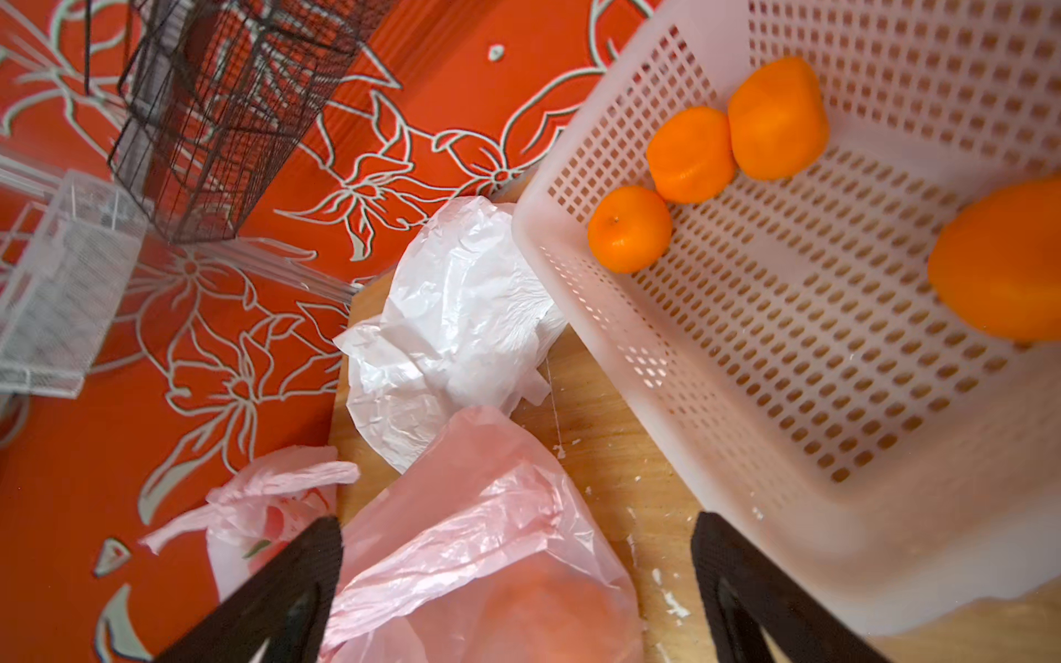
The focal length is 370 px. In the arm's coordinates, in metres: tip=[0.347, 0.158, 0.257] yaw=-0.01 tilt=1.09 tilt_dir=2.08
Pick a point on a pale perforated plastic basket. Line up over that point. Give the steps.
Pale perforated plastic basket: pixel (860, 426)
Going straight down, the gripper lands at: (768, 514)
Gap right in the picture ≈ 0.062 m
Gap up in the picture ≈ 0.049 m
Picture right, in the arm's axes = (cos(yaw), sin(yaw)) = (cos(-0.01), sin(-0.01)) = (1.000, -0.010)
Picture up, in the arm's axes = (-sin(yaw), cos(yaw)) = (0.010, 1.000)
Move = gap right × picture right + gap up × picture up = 0.062 × (1.000, -0.010) + 0.049 × (0.010, 1.000) = (0.062, 0.048) m
Target = tip + move = (0.347, 0.158) + (0.062, 0.048) = (0.409, 0.206) m
Distance to move = √(0.062² + 0.048²) = 0.078 m
Lined up already (within 0.02 m)? 0.078 ≥ 0.02, so no
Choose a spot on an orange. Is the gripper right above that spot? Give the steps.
Orange: pixel (779, 122)
Going straight down, the gripper lands at: (768, 514)
Gap right in the picture ≈ 0.076 m
Gap up in the picture ≈ 0.231 m
Picture right, in the arm's axes = (cos(yaw), sin(yaw)) = (cos(-0.01), sin(-0.01)) = (1.000, -0.010)
Picture up, in the arm's axes = (-sin(yaw), cos(yaw)) = (0.010, 1.000)
Move = gap right × picture right + gap up × picture up = 0.076 × (1.000, -0.010) + 0.231 × (0.010, 1.000) = (0.078, 0.230) m
Target = tip + move = (0.347, 0.158) + (0.078, 0.230) = (0.425, 0.388) m
Distance to move = √(0.078² + 0.230²) = 0.243 m
Lined up (within 0.02 m)? 0.243 ≥ 0.02, so no
